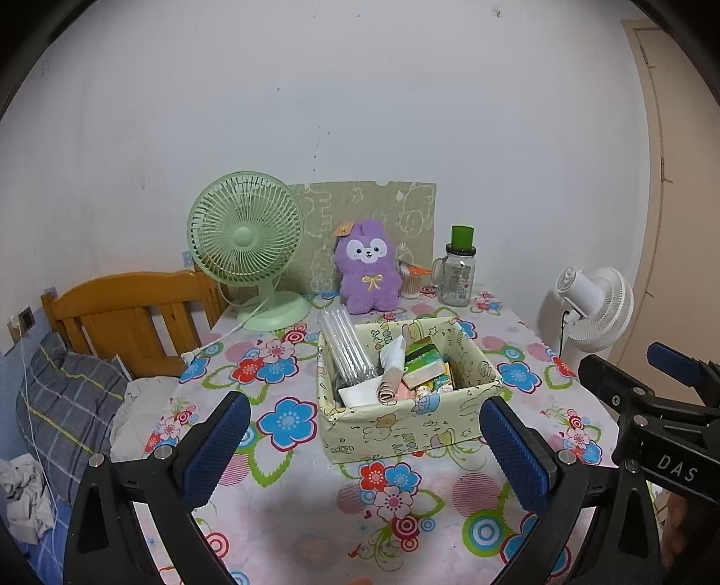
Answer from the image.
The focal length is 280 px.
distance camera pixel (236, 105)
Around 0.475 metres.

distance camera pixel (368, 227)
Around 0.633 metres.

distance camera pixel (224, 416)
Around 0.088 metres.

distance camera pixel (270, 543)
Around 0.193 metres.

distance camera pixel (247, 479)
Around 0.260 metres.

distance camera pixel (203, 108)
Around 0.459 metres.

